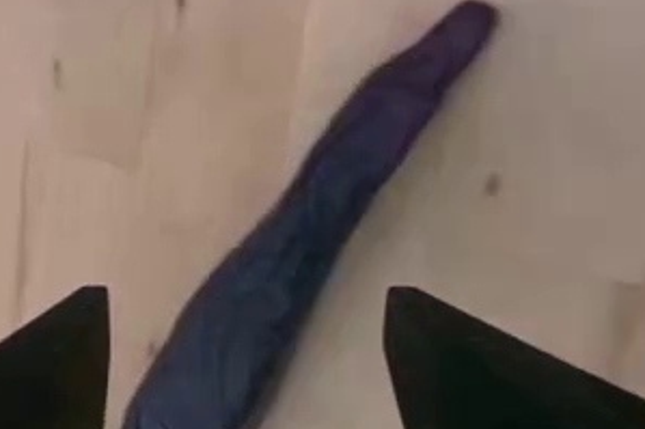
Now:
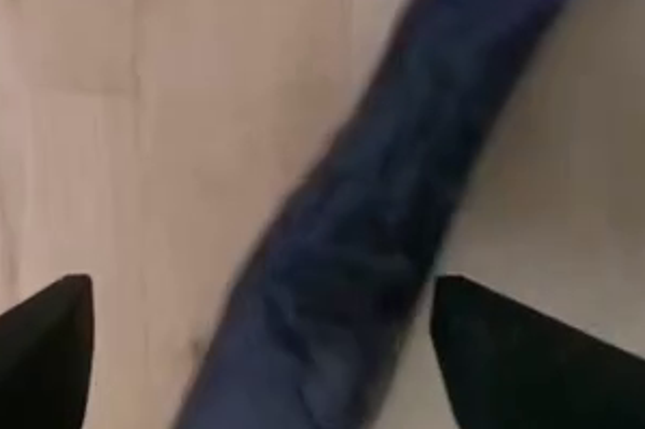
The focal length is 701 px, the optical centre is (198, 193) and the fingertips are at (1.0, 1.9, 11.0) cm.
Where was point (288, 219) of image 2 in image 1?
[224, 271]
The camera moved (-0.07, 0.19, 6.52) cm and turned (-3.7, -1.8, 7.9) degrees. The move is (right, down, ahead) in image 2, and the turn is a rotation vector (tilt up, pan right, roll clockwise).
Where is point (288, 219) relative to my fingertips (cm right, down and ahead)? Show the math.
Same point in image 1: (224, 271)
Lens distortion: small
Without the rotation = (224, 271) rotated by (3.7, 1.8, -7.9) degrees = (253, 220)
Parallax in x = 253 - 288 = -35 px
Pixels from centre = 253 - 198 = 55 px
Depth = (focal length * move right - pixels from centre * move ahead) / parallax = (701 * (-0.07) - 55 * 6.52) / (-35) = (-49.07 - 358.6) / (-35) = -407.67 / (-35) = 11.6 cm
Right of the camera = (x - centre x) * depth / focal length = (288 - 198) * 11.6 / 701 = 1.5 cm
Down from the camera = (y - centre y) * depth / focal length = (219 - 193) * 11.6 / 701 = 0.4 cm
From the fingertips = (right, down, depth) - fingertips = (1.5, 0.4, 11.6) - (1.0, 1.9, 11.0) = (0.5, -1.5, 0.6) cm
Between the fingers? maybe
